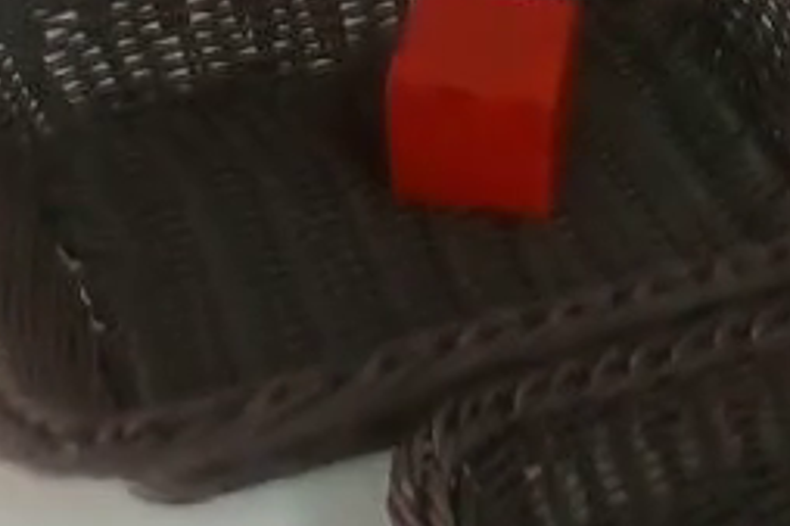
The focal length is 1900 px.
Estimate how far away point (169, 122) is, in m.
0.587
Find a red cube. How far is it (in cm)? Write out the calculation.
Position in the image: (477, 85)
Opposite edges: (386, 85), (568, 107)
Size in the image = sqrt((568 - 386)^2 + (107 - 85)^2) = 183 px
Physical size: about 5.1 cm
Depth = focal length * physical size / size in the image = 1900 * 5.1 / 183 = 53.0 cm
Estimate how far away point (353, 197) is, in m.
0.574
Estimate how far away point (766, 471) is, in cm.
52.1
